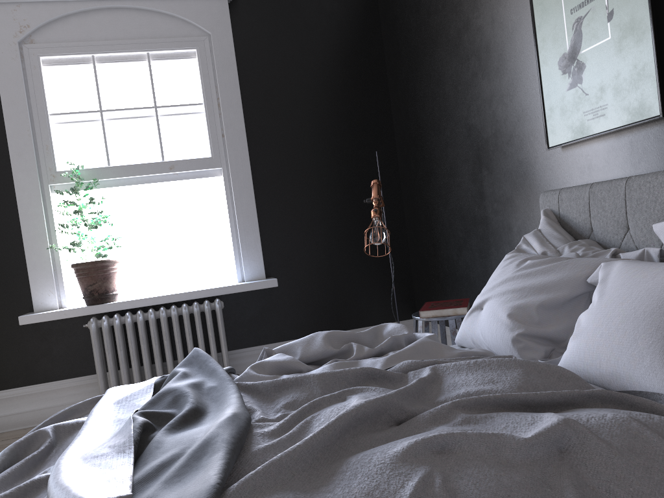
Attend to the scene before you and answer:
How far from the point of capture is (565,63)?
289cm

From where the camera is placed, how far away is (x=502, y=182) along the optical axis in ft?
12.2

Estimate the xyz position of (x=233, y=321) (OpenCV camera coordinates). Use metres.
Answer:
(-0.86, 0.53, 5.03)

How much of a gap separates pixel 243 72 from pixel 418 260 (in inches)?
89.6

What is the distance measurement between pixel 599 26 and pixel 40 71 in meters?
4.02

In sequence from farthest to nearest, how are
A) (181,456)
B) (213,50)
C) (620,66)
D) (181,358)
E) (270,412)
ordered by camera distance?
1. (213,50)
2. (181,358)
3. (620,66)
4. (270,412)
5. (181,456)

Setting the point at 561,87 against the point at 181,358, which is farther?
the point at 181,358

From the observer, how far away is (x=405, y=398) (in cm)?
170

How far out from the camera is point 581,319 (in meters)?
1.96

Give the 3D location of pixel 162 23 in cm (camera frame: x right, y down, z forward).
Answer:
(-141, -196, 477)

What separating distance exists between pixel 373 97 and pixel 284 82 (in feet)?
2.73

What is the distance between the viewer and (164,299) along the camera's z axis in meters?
4.60

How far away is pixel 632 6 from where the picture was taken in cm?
244

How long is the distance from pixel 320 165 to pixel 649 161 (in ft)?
10.1

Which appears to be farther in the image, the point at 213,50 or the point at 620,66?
the point at 213,50

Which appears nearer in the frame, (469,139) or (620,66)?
(620,66)

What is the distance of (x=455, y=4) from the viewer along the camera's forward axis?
3965 mm

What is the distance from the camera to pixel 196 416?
1.78 meters

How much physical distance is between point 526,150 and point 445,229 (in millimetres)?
1294

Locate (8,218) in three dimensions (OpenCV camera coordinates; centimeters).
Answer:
(-258, -34, 459)

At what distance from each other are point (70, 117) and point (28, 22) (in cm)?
77

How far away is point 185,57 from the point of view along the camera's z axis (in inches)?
190

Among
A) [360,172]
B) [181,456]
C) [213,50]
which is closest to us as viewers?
[181,456]
